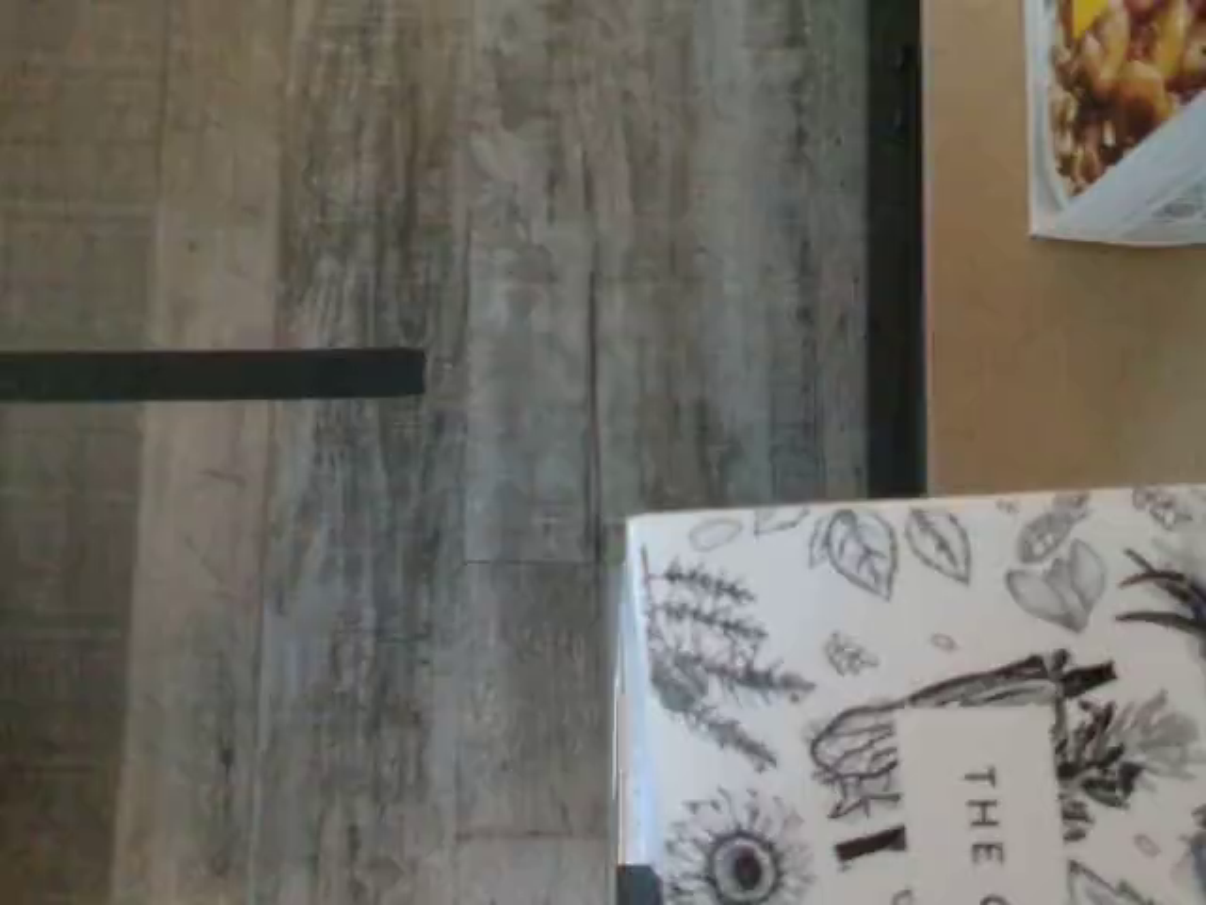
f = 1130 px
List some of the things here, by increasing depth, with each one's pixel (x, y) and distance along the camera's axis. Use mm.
- food box: [1118, 95], 302 mm
- black strip: [896, 451], 413 mm
- black strip: [332, 374], 426 mm

